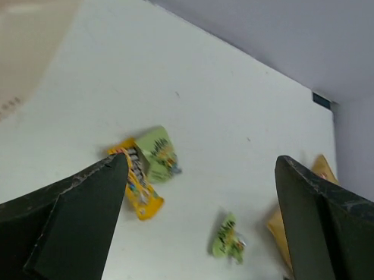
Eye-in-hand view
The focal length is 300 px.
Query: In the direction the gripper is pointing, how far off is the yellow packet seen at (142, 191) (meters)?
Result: ~0.135 m
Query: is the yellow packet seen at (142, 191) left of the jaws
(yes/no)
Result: yes
